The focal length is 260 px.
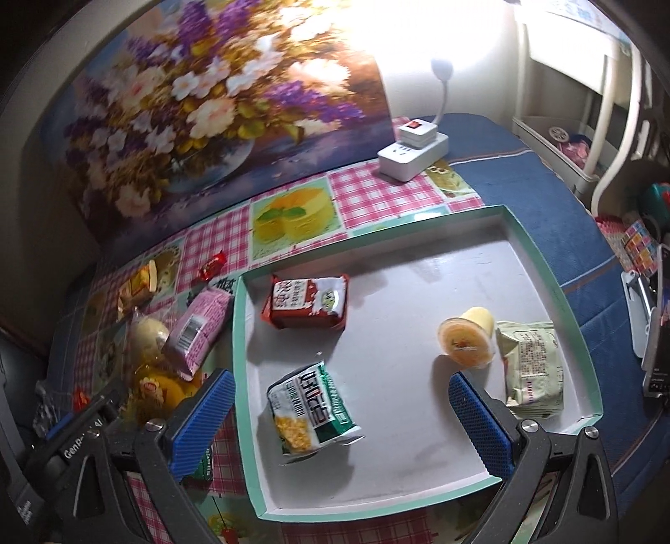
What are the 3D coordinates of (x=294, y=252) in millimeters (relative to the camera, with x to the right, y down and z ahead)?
(-52, -48, 289)

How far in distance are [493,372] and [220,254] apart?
1.081ft

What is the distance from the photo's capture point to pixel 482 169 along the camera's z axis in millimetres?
296

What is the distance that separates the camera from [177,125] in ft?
0.850

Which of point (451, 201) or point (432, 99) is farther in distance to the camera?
point (432, 99)

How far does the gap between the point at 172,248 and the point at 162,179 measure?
12.0 cm

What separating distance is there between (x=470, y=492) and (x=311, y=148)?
0.425 m

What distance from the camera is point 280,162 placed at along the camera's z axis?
33.7 cm

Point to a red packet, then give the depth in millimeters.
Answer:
[308, 305], 220 millimeters

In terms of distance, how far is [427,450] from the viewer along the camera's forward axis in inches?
6.50

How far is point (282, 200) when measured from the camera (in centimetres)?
34.5

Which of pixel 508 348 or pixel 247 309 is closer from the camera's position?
pixel 508 348

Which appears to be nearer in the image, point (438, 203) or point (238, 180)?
point (438, 203)

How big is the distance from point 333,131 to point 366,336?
0.286 metres

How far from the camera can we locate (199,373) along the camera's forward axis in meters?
0.219

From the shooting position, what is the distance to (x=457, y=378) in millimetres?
96

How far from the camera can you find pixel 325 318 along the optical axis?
21.3cm

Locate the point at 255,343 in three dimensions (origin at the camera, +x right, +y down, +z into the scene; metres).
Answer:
(-0.084, 0.048, 0.243)
